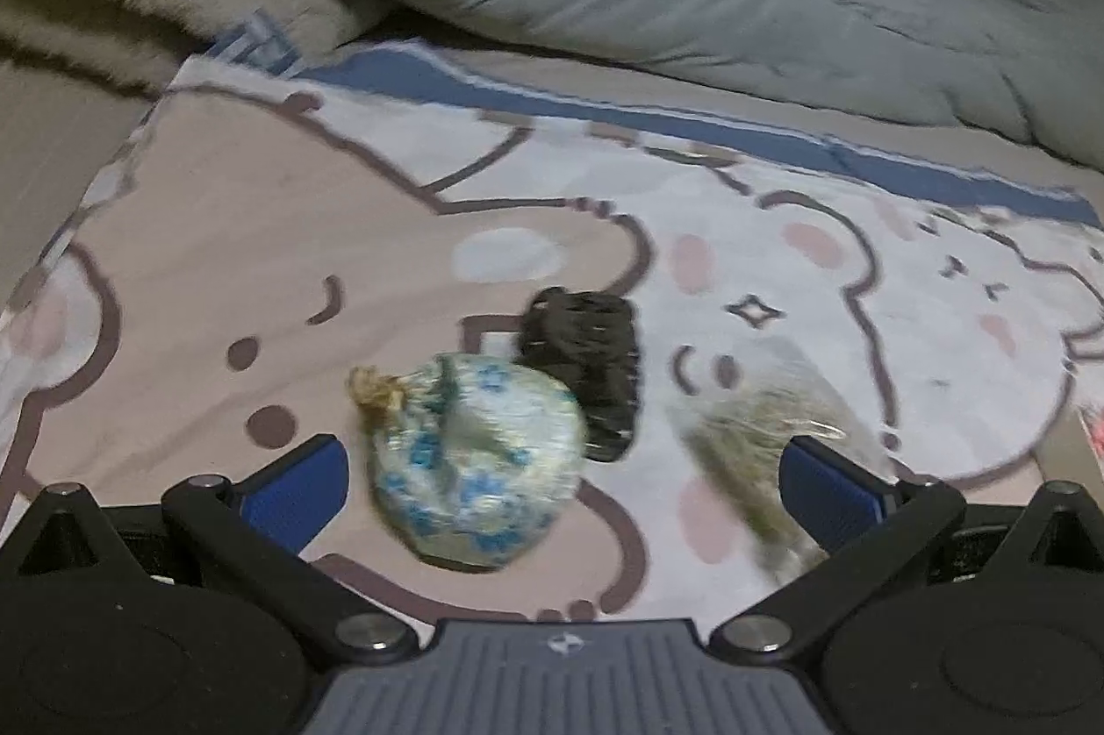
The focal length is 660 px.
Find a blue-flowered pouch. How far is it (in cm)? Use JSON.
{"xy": [478, 469], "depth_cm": 25.7}
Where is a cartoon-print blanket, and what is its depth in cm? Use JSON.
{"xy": [390, 210], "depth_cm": 40.3}
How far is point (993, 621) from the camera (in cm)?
5.3
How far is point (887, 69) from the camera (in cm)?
66.1
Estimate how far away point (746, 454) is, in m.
0.291
